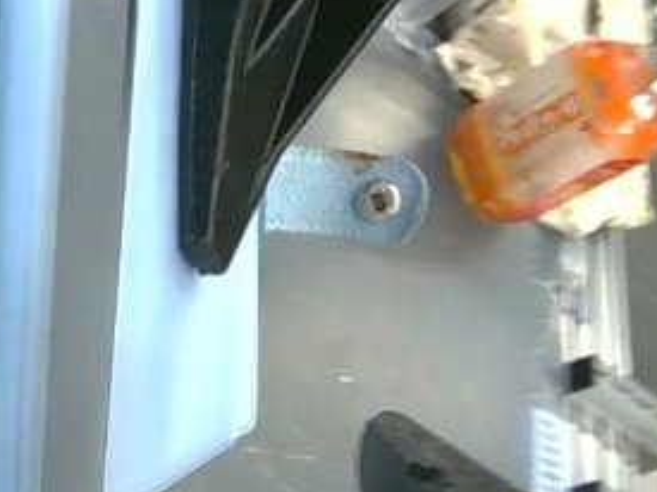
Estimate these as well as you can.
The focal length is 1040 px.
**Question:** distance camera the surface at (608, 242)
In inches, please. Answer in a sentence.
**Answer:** Along the camera's viewing axis, the surface at (608, 242) is 40.5 inches out.

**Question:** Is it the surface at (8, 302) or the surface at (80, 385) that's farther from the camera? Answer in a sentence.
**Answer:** From the camera's viewpoint, the farther of the surface at (8, 302) and the surface at (80, 385) is the surface at (80, 385).

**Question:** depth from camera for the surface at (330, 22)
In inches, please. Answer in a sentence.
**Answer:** The range from the camera to the surface at (330, 22) is 8.4 inches.

